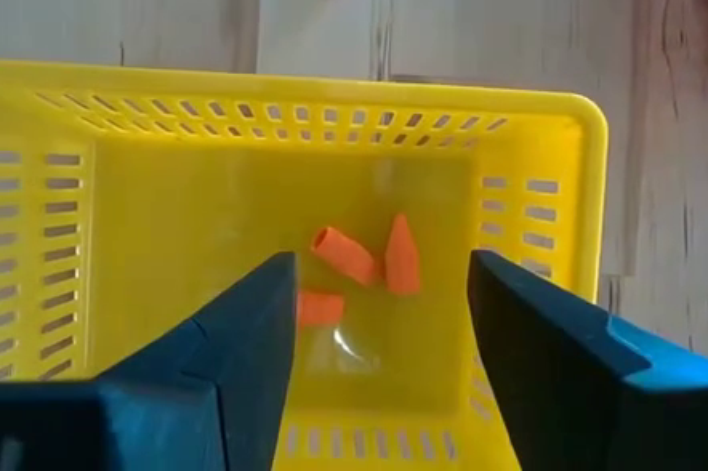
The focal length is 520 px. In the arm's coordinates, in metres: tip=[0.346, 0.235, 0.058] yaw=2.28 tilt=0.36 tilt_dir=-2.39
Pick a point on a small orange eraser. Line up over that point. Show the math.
Small orange eraser: pixel (321, 305)
Spot straight below the gripper: (376, 240)
Gap right in the picture ≈ -0.018 m
Gap up in the picture ≈ -0.020 m
Picture right, in the arm's axes = (cos(yaw), sin(yaw)) = (cos(2.28), sin(2.28)) = (-0.651, 0.759)
Picture up, in the arm's axes = (-sin(yaw), cos(yaw)) = (-0.759, -0.651)
Move = gap right × picture right + gap up × picture up = -0.018 × (-0.651, 0.759) + (-0.020) × (-0.759, -0.651) = (0.027, -0.001) m
Target = tip + move = (0.346, 0.235) + (0.027, -0.001) = (0.373, 0.234) m
Length of the move = √(0.027² + (-0.001)²) = 0.027 m
Already lined up (within 0.02 m)? 0.027 ≥ 0.02, so no
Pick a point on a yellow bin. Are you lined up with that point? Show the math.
Yellow bin: pixel (114, 183)
Spot straight below the gripper: (376, 240)
Gap right in the picture ≈ -0.084 m
Gap up in the picture ≈ 0.018 m
Picture right, in the arm's axes = (cos(yaw), sin(yaw)) = (cos(2.28), sin(2.28)) = (-0.651, 0.759)
Picture up, in the arm's axes = (-sin(yaw), cos(yaw)) = (-0.759, -0.651)
Move = gap right × picture right + gap up × picture up = -0.084 × (-0.651, 0.759) + 0.018 × (-0.759, -0.651) = (0.041, -0.075) m
Target = tip + move = (0.346, 0.235) + (0.041, -0.075) = (0.387, 0.160) m
Length of the move = √(0.041² + (-0.075)²) = 0.085 m
Lined up (within 0.02 m)? 0.085 ≥ 0.02, so no
